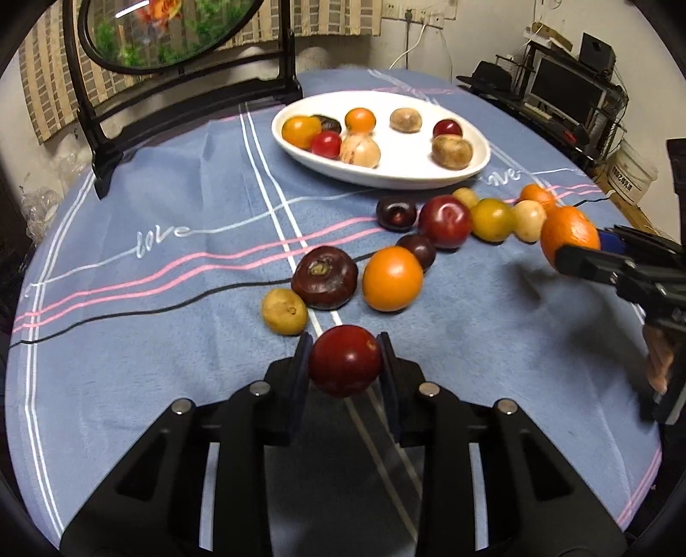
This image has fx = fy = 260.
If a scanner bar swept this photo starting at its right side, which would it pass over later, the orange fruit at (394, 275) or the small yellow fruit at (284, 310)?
The small yellow fruit.

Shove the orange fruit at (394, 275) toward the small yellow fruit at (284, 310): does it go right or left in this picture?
Left.

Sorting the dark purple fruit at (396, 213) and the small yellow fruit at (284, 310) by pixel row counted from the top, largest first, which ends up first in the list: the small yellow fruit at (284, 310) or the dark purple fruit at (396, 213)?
The small yellow fruit.

